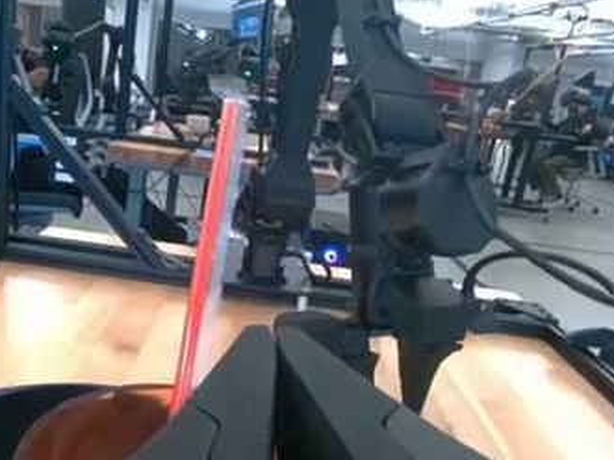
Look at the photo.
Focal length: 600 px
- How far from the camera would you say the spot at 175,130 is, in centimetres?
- Maybe 211.0 centimetres.
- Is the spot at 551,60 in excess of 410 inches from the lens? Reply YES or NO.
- NO
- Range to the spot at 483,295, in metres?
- Estimated at 0.937 metres.
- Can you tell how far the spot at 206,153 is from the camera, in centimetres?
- Maybe 195.4 centimetres.
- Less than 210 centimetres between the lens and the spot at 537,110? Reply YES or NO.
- NO
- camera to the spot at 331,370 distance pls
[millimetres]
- It's about 85 millimetres away.
